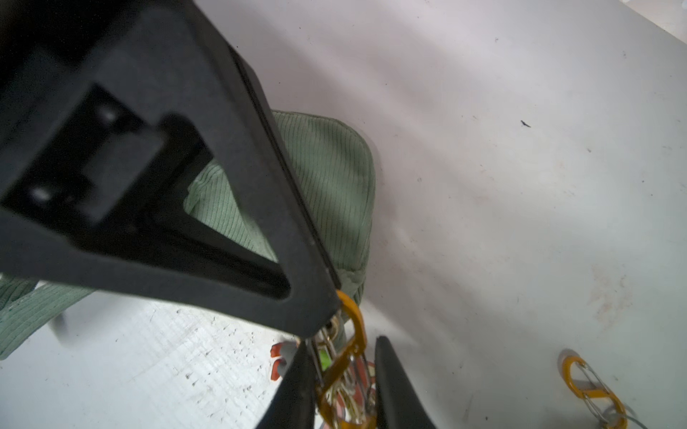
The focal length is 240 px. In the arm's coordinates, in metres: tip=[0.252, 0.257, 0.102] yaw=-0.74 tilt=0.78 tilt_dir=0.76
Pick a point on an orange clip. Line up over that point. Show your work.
Orange clip: at (352, 315)
Where the gripper would land: (345, 349)
Offset right in the image: about 0.001 m
Offset up in the image: about 0.013 m
Image right, in the arm's axes = (cos(yaw), sin(yaw)) = (cos(-0.74), sin(-0.74)) = (0.738, -0.674)
Image up, in the arm's axes = (-sin(yaw), cos(yaw)) = (0.674, 0.738)
Move = offset right * image right + offset up * image up = 0.001 * (0.738, -0.674) + 0.013 * (0.674, 0.738) = (0.010, 0.009) m
New position = tip + move = (0.252, 0.257) + (0.010, 0.009) = (0.262, 0.266) m
Distance to move = sqrt(0.010^2 + 0.009^2) = 0.013 m
Lined up before the move (within 0.02 m)? 0.013 < 0.02, so yes
